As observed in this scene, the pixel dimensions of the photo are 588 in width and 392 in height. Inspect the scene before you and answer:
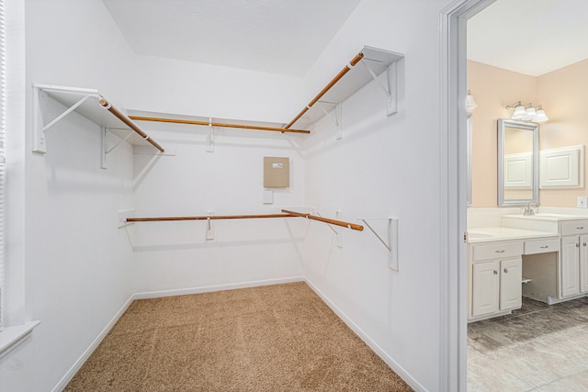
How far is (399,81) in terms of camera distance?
1458 mm

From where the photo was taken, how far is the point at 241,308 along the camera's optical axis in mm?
2373

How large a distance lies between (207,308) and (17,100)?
6.68 ft

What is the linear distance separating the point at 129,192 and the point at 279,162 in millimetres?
1633

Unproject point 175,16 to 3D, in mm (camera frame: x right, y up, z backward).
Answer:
(-980, 1476, -1983)

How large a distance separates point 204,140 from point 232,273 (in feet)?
5.24

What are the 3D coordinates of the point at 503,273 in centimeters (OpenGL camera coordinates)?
(178, -66, -204)

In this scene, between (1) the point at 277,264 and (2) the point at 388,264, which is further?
(1) the point at 277,264

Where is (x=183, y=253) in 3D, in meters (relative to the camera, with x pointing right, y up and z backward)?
(-1.25, -0.65, -2.72)

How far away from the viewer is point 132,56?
8.08 ft

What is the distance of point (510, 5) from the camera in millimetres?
1818

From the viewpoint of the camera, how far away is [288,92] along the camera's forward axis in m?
2.96

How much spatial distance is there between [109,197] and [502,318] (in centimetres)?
359

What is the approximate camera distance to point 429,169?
1.25 metres

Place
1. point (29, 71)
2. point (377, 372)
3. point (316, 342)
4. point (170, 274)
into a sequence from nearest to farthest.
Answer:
point (29, 71), point (377, 372), point (316, 342), point (170, 274)

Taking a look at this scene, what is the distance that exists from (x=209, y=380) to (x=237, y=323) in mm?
638

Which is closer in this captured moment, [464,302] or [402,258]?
[464,302]

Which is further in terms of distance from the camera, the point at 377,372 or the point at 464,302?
the point at 377,372

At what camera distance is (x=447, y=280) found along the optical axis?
3.80 feet

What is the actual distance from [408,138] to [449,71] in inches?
14.3

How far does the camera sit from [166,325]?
6.76 feet

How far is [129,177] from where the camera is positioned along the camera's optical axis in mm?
2451

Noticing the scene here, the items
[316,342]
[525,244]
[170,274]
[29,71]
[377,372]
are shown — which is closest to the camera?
[29,71]
